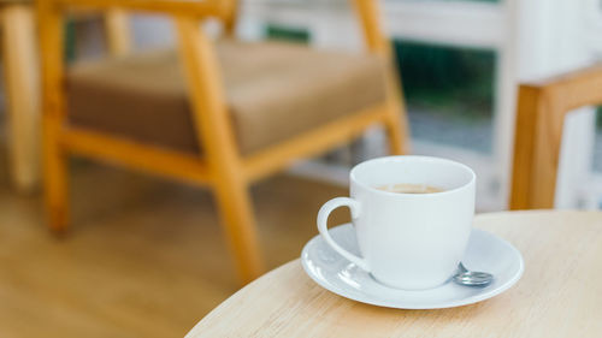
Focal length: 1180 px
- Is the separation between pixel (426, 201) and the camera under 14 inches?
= nope
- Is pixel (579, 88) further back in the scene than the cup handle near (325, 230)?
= yep
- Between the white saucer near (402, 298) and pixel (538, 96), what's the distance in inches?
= 15.3
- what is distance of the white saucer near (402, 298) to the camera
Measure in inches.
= 33.1
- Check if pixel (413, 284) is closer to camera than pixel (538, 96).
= yep
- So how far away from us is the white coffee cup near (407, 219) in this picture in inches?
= 32.8
